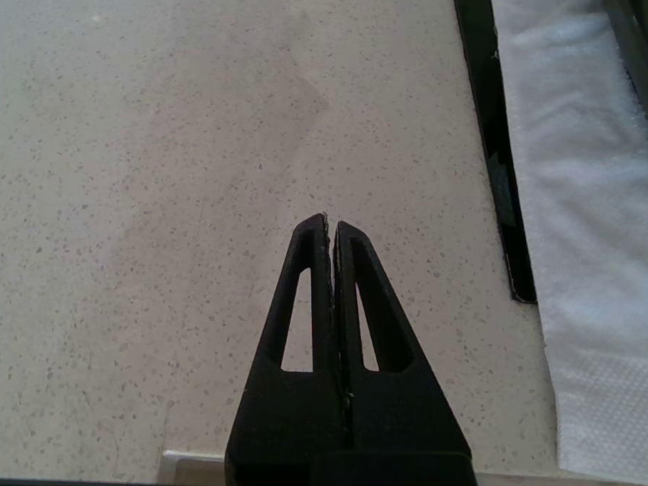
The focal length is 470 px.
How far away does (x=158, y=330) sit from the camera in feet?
0.879

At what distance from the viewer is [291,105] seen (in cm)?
36.1

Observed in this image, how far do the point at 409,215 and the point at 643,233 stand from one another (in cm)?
14.9

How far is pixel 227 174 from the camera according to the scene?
12.79 inches

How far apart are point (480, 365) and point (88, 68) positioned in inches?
14.64

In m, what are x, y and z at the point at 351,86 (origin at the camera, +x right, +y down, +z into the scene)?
(0.021, -0.124, 0.374)

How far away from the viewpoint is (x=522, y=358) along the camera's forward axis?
0.905 ft

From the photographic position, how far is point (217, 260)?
11.47 inches

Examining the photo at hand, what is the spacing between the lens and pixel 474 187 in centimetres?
33.1

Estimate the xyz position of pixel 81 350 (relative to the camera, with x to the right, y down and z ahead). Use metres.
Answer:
(-0.143, 0.064, 0.259)

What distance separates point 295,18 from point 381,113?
5.25 inches

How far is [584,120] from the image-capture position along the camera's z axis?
13.93 inches

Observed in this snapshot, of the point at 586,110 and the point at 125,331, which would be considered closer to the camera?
the point at 125,331

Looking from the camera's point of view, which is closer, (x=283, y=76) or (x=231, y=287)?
(x=231, y=287)

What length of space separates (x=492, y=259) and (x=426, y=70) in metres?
0.173

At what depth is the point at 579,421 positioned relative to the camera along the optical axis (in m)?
0.268

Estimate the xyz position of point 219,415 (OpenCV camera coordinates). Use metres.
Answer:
(-0.058, 0.095, 0.248)

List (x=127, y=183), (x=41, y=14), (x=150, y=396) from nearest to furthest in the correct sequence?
(x=150, y=396), (x=127, y=183), (x=41, y=14)

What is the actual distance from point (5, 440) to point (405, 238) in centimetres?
26.3

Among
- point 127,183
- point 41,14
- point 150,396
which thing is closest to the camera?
point 150,396

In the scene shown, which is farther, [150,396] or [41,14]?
[41,14]

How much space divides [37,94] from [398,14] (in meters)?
0.314

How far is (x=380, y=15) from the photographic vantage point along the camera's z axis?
419 mm
